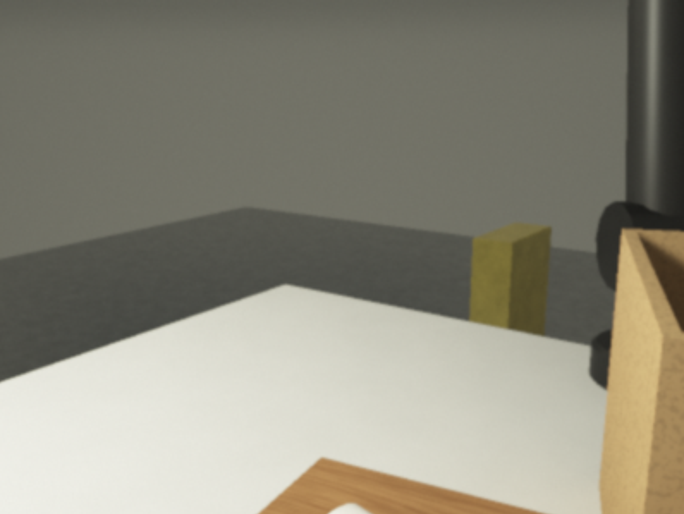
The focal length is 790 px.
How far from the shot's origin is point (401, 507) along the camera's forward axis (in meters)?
0.486

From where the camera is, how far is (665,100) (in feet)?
2.038

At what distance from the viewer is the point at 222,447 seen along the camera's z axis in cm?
56.4

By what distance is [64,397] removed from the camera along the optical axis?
648mm

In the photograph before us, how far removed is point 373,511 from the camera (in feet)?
1.583

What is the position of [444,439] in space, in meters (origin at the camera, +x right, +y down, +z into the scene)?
(0.075, 0.134, 0.578)

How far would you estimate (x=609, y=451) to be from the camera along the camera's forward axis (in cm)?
45.9

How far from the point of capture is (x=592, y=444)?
571 mm

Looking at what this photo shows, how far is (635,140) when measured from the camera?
0.640 m

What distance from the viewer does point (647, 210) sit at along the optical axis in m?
0.630
